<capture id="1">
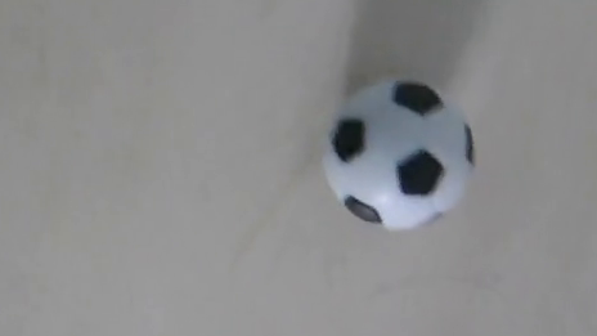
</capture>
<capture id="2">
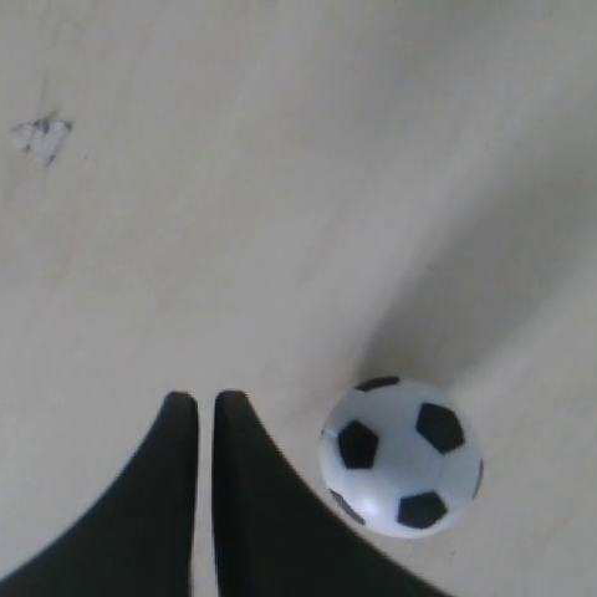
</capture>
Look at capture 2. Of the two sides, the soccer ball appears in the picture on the right.
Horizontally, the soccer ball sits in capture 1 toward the right.
